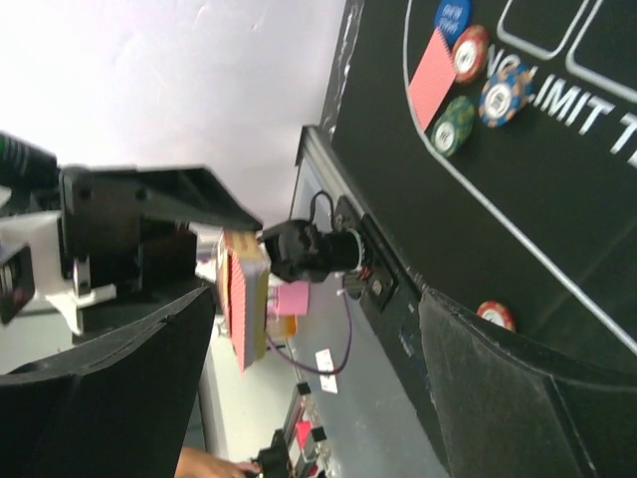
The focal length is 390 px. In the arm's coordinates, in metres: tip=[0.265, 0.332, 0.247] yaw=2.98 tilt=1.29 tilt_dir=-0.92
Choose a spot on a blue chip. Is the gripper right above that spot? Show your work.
Blue chip: at (445, 22)
Where the gripper would land: right of the image
Offset right in the image ≈ -0.205 m
Offset up in the image ≈ 0.206 m
Image right, in the arm's axes = (cos(yaw), sin(yaw)) = (cos(2.98), sin(2.98)) = (-0.987, 0.161)
Image up, in the arm's axes = (-sin(yaw), cos(yaw)) = (-0.161, -0.987)
Move = offset right × image right + offset up × image up = -0.205 × (-0.987, 0.161) + 0.206 × (-0.161, -0.987) = (0.169, -0.236) m
Goal = tip + move = (0.265, 0.332) + (0.169, -0.236) = (0.434, 0.096) m
Distance to move = √(0.169² + (-0.236)²) = 0.290 m
Lined up (within 0.02 m)? 0.290 ≥ 0.02, so no
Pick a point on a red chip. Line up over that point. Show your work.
Red chip: at (492, 311)
Where the gripper would land: right of the image
Offset right in the image ≈ -0.124 m
Offset up in the image ≈ -0.069 m
Image right, in the arm's axes = (cos(yaw), sin(yaw)) = (cos(2.98), sin(2.98)) = (-0.987, 0.161)
Image up, in the arm's axes = (-sin(yaw), cos(yaw)) = (-0.161, -0.987)
Move = offset right × image right + offset up × image up = -0.124 × (-0.987, 0.161) + (-0.069) × (-0.161, -0.987) = (0.133, 0.048) m
Goal = tip + move = (0.265, 0.332) + (0.133, 0.048) = (0.398, 0.380) m
Distance to move = √(0.133² + 0.048²) = 0.141 m
Lined up before the move (within 0.02 m)? 0.141 ≥ 0.02, so no
